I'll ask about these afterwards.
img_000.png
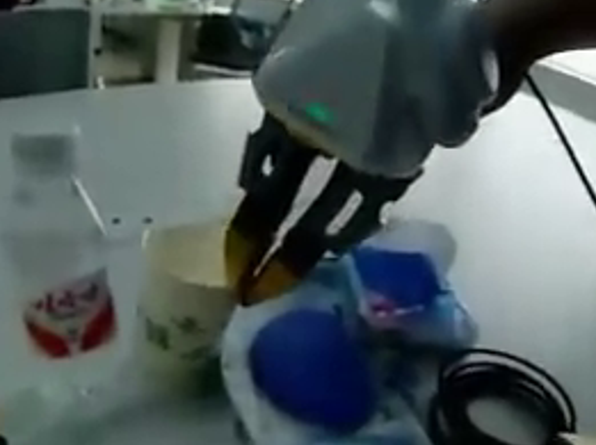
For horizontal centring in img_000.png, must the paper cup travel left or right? Right
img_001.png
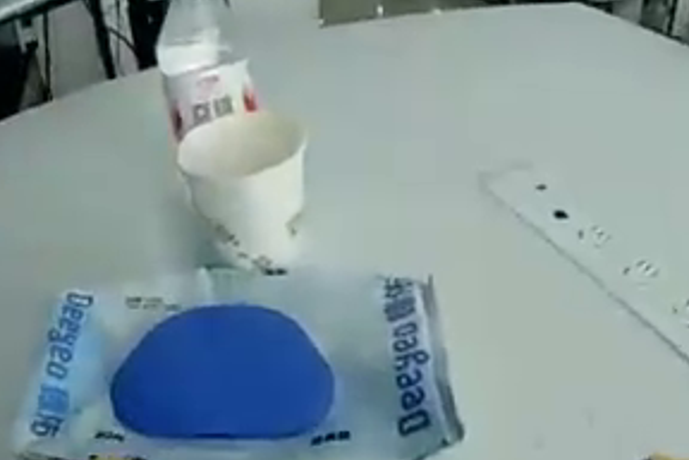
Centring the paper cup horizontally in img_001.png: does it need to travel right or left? Right
